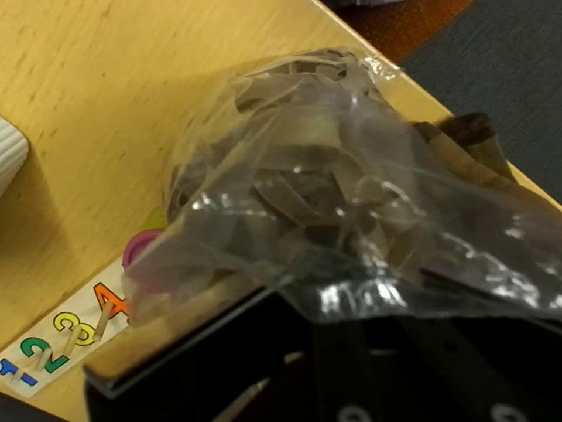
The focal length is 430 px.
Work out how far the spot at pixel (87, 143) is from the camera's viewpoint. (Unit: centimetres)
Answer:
31.0 centimetres.
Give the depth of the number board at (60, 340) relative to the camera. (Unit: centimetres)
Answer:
37.7 centimetres.
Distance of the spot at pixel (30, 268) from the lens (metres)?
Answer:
0.353 metres.
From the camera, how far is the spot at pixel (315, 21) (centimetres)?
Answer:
28.5 centimetres.
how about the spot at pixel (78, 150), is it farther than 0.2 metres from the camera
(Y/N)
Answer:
Y.
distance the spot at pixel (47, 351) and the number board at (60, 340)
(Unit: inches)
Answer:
0.6 inches.
